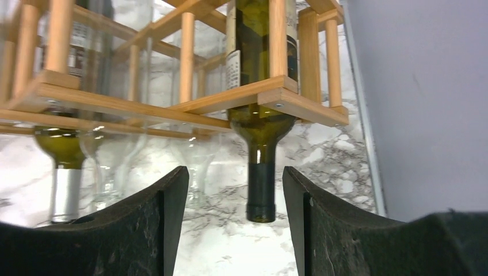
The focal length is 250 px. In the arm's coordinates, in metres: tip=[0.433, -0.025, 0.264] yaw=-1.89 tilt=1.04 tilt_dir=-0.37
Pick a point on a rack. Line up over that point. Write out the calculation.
Rack: pixel (29, 92)
Spot straight below the gripper: (229, 178)
Error right in the image ≈ -0.139 m
Error up in the image ≈ 0.055 m
Image right, in the arm's axes = (cos(yaw), sin(yaw)) = (cos(-1.89), sin(-1.89)) = (-0.314, -0.949)
Image up, in the arm's axes = (-sin(yaw), cos(yaw)) = (0.949, -0.314)
Move = error right × image right + error up × image up = -0.139 × (-0.314, -0.949) + 0.055 × (0.949, -0.314) = (0.096, 0.115) m
Goal = tip + move = (0.433, -0.025) + (0.096, 0.115) = (0.529, 0.090) m
Distance to move = √(0.096² + 0.115²) = 0.150 m
Already lined up (within 0.02 m)? 0.150 ≥ 0.02, so no
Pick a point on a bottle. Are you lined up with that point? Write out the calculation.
Bottle: pixel (261, 125)
Spot straight below the gripper: (229, 178)
Error right in the image ≈ 0.026 m
Error up in the image ≈ 0.045 m
Image right, in the arm's axes = (cos(yaw), sin(yaw)) = (cos(-1.89), sin(-1.89)) = (-0.314, -0.949)
Image up, in the arm's axes = (-sin(yaw), cos(yaw)) = (0.949, -0.314)
Move = error right × image right + error up × image up = 0.026 × (-0.314, -0.949) + 0.045 × (0.949, -0.314) = (0.035, -0.039) m
Goal = tip + move = (0.433, -0.025) + (0.035, -0.039) = (0.468, -0.064) m
Distance to move = √(0.035² + (-0.039)²) = 0.052 m
Lined up (within 0.02 m)? 0.052 ≥ 0.02, so no
